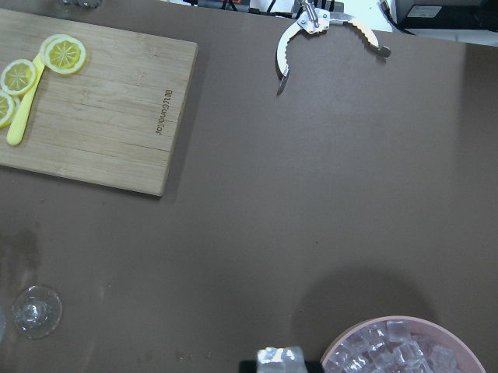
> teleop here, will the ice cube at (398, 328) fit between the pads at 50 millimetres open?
yes
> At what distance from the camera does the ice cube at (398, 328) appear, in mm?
approximately 410 millimetres
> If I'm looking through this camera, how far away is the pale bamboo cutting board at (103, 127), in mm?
approximately 523 millimetres
